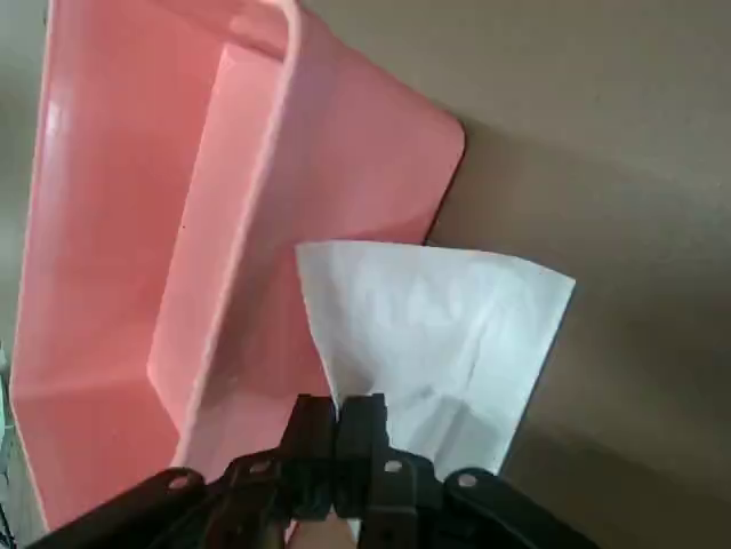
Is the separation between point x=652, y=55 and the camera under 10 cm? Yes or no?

no

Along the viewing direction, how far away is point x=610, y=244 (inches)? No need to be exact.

6 in

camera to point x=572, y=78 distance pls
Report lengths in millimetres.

163 mm

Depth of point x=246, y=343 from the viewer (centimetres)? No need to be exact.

15 cm

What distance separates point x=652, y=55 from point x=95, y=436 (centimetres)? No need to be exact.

41 cm

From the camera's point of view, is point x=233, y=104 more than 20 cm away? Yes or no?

yes

